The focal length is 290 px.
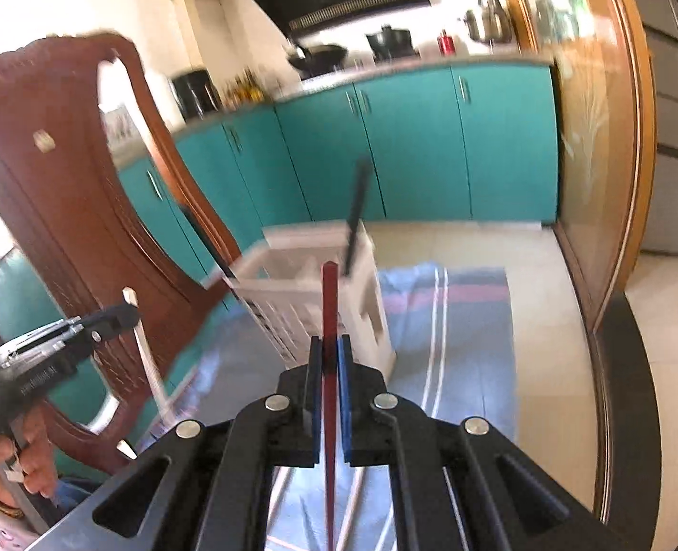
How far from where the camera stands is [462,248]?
114.7cm

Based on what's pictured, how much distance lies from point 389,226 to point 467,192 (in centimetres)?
42.4

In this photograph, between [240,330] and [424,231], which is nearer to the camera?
[240,330]

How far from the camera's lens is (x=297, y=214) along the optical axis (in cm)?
142.1

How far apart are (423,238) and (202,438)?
4.247ft

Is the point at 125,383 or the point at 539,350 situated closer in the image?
the point at 125,383

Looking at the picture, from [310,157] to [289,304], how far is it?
1201 mm

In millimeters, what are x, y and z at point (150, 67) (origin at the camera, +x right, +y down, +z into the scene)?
(-953, -1060, 970)

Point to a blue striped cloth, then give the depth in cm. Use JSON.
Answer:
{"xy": [450, 333], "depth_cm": 32.0}

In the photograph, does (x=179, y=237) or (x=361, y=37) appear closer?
(x=179, y=237)

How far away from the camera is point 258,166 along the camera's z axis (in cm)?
114.6

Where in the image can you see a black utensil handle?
[357,209]

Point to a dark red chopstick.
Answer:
[330, 390]

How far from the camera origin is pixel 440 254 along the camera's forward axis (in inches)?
45.33

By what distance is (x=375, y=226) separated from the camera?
143.7 centimetres

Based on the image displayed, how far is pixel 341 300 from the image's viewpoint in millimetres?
234

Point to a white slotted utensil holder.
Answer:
(317, 295)

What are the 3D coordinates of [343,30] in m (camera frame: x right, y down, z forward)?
(0.032, -1.343, 1.190)

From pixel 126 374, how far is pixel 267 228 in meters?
1.028

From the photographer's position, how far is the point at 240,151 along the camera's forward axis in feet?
3.422

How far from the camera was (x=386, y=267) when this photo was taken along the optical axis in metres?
1.176
